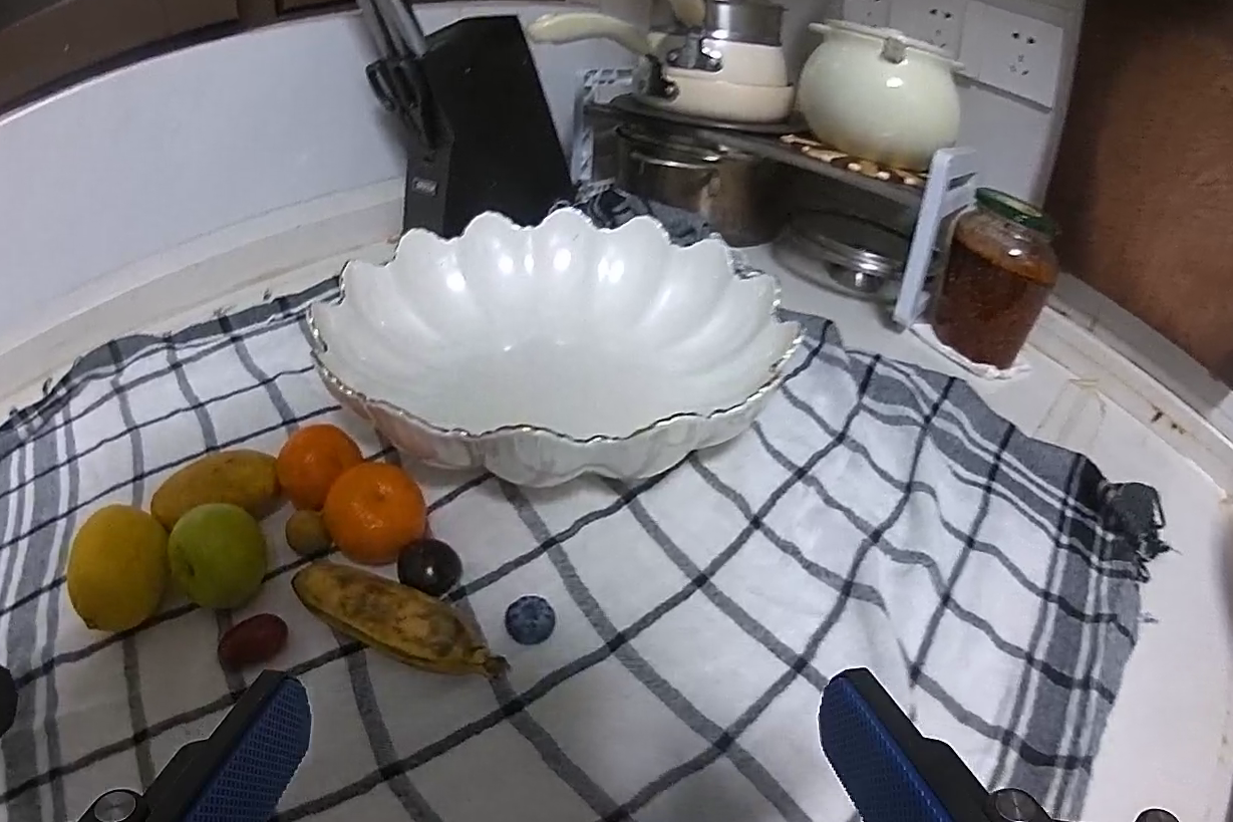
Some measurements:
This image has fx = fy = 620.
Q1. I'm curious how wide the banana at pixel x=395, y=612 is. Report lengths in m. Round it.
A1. 0.03 m, roughly.

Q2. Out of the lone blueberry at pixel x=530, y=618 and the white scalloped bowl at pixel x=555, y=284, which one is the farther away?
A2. The white scalloped bowl is deeper.

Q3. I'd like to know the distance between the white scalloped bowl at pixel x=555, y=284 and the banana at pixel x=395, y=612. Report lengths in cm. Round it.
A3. I get 30 cm.

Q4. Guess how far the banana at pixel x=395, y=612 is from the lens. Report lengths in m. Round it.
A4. Approximately 0.24 m.

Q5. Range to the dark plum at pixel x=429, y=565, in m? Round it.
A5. Close to 0.26 m.

